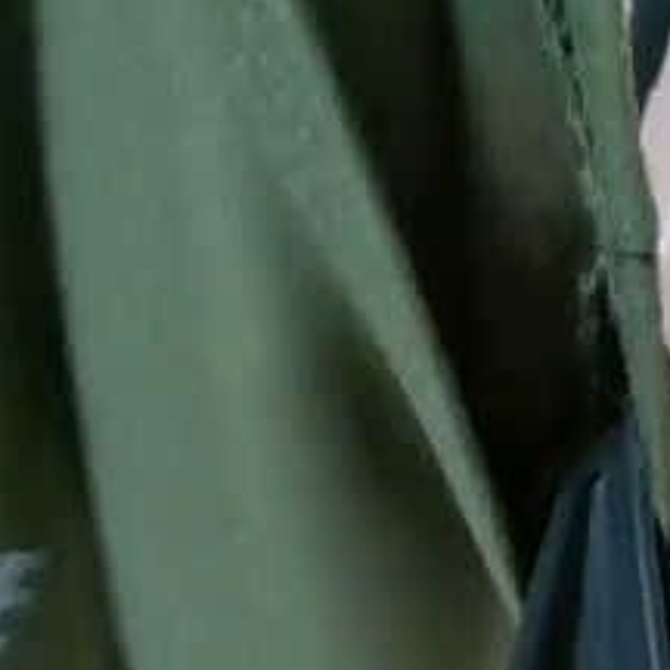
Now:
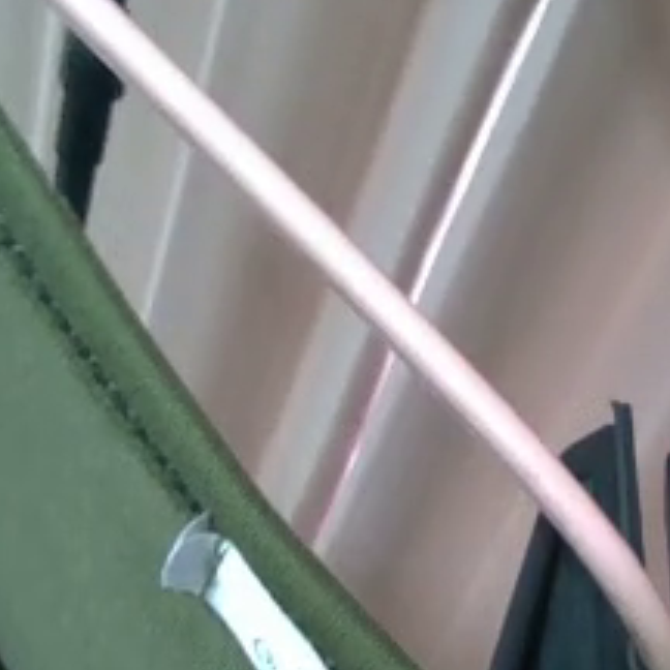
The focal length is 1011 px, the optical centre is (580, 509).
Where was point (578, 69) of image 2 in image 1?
out of view
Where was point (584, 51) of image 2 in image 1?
out of view
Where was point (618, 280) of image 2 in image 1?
out of view
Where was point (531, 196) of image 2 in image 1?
out of view
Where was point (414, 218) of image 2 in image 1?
out of view
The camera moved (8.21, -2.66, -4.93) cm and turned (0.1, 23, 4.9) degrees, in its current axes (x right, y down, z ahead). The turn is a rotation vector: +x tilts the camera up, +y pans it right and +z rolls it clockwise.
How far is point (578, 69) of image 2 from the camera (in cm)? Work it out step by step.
Same point in image 1: out of view, so can't triangulate
Estimated depth ≈ 53.6 cm
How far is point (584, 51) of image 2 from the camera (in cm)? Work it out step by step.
Same point in image 1: out of view, so can't triangulate
Estimated depth ≈ 53.0 cm
